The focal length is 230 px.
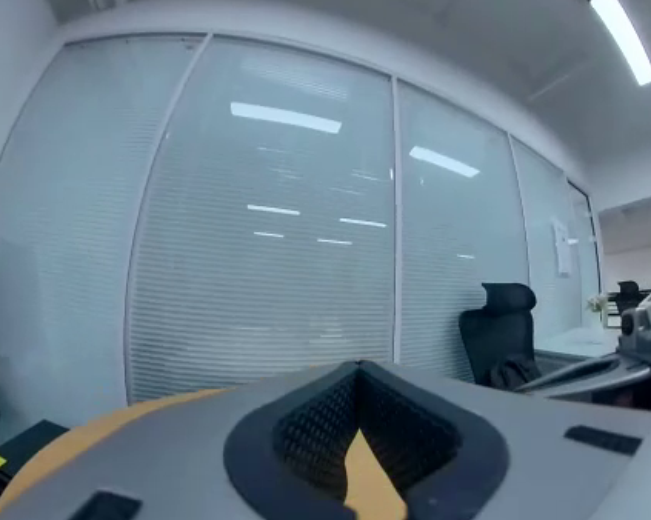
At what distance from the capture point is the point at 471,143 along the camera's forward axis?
4.074 ft

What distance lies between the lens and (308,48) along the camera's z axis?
1.02 meters

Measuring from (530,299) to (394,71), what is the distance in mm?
1553

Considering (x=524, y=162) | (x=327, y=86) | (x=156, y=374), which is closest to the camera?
(x=156, y=374)

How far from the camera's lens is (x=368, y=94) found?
109.2 centimetres

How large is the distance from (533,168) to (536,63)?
160.1 cm

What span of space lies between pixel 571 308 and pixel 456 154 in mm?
1793

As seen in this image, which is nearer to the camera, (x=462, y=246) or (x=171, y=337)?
(x=171, y=337)

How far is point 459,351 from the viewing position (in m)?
1.02

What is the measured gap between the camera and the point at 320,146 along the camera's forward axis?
987mm

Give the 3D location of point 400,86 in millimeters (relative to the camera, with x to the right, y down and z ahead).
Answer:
(431, -1056, 1152)

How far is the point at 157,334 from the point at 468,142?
6.296 feet

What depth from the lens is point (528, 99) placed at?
1607mm

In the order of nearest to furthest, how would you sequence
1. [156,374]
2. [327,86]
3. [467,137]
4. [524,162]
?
[156,374] < [327,86] < [467,137] < [524,162]

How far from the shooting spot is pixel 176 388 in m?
0.74

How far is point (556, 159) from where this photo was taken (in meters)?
1.61

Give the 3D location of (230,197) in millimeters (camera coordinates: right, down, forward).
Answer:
(-376, -240, 874)

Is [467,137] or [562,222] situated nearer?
[467,137]

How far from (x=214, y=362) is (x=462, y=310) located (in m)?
1.14

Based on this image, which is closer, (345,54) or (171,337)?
(171,337)

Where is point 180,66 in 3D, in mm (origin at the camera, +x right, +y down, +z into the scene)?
(-755, -938, 869)

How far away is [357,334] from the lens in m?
0.93

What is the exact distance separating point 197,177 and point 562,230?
2.71m
